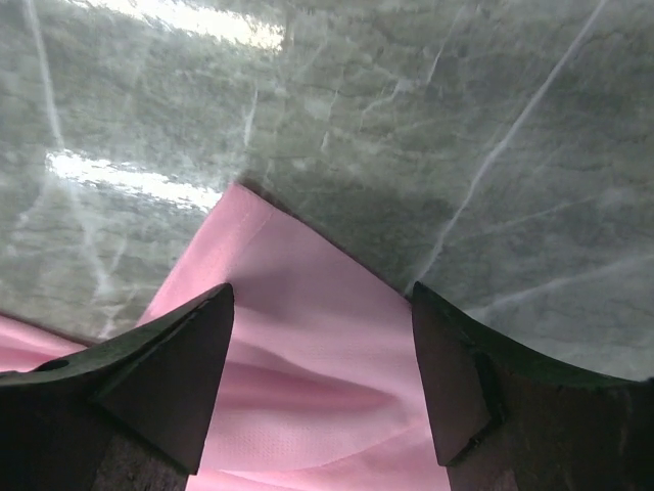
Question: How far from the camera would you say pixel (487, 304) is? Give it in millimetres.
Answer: about 151 millimetres

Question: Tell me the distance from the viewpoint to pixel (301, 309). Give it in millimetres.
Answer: about 153 millimetres

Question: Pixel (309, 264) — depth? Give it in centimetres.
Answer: about 14.6 centimetres

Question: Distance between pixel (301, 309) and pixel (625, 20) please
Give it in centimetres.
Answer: about 13.4 centimetres

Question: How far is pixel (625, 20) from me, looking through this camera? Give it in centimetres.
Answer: about 11.0 centimetres

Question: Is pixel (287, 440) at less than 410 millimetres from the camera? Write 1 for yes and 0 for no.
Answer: 1

